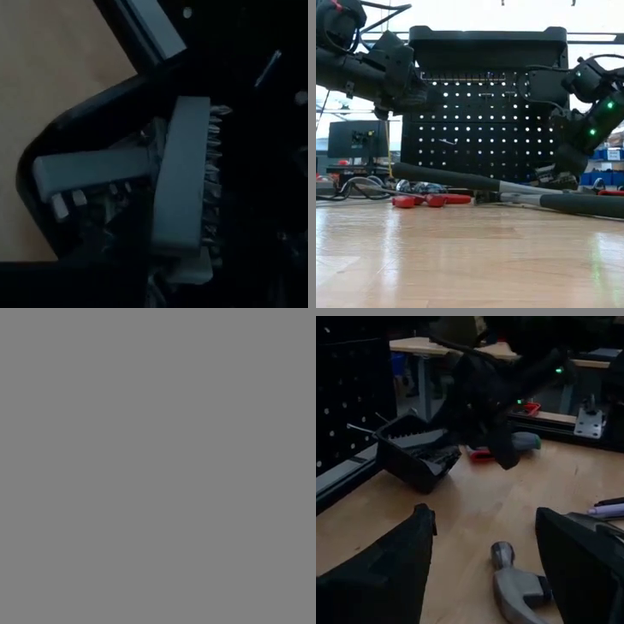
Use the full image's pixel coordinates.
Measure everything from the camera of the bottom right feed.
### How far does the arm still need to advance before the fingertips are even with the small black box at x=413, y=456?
Approximately 274 mm

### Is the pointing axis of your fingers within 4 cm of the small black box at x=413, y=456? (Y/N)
N

